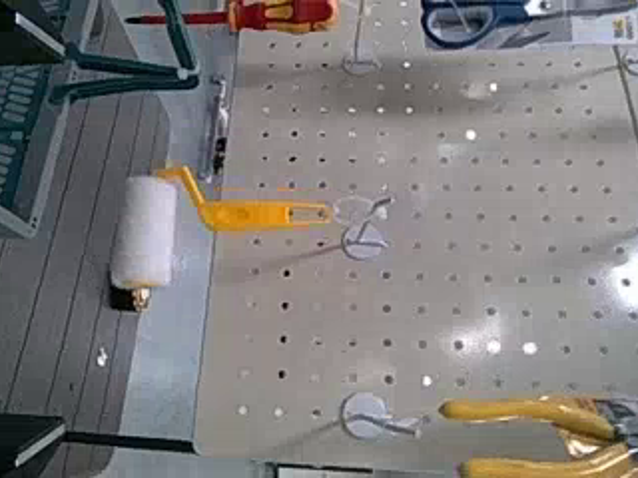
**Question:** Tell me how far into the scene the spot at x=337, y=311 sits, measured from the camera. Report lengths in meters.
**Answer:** 0.371 m

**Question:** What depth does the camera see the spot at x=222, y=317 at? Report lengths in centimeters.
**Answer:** 36.8 cm

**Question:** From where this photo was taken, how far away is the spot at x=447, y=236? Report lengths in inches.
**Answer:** 15.6 in

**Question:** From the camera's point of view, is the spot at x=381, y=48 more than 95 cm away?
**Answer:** No

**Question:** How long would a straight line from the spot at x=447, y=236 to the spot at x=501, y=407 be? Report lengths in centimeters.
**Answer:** 16.3 cm

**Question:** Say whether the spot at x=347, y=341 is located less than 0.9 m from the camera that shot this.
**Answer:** Yes

